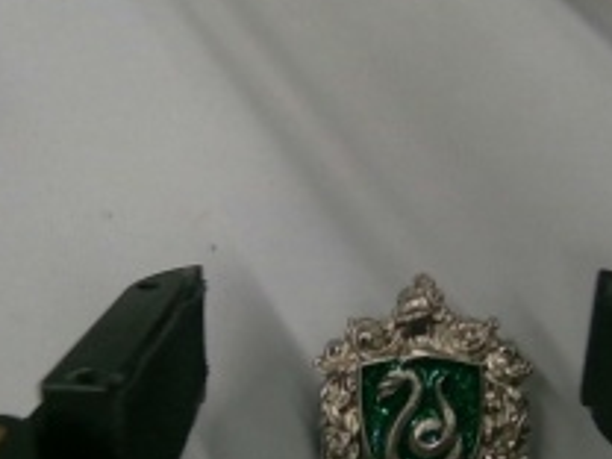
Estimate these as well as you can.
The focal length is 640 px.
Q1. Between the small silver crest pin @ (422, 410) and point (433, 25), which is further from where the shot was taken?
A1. Point (433, 25).

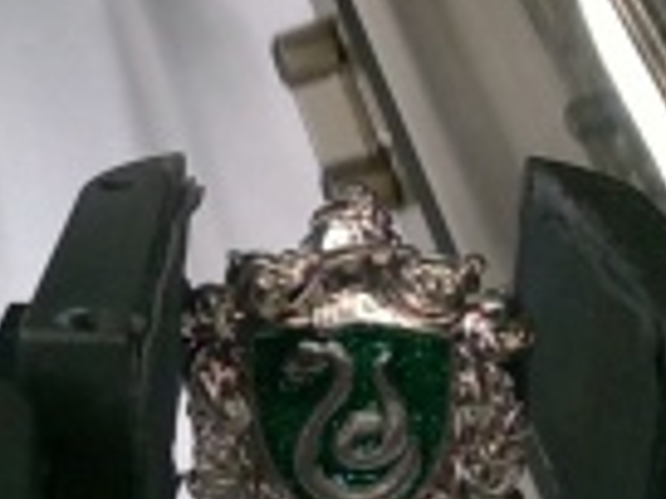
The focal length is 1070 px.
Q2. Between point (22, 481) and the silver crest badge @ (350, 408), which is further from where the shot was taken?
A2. The silver crest badge @ (350, 408).

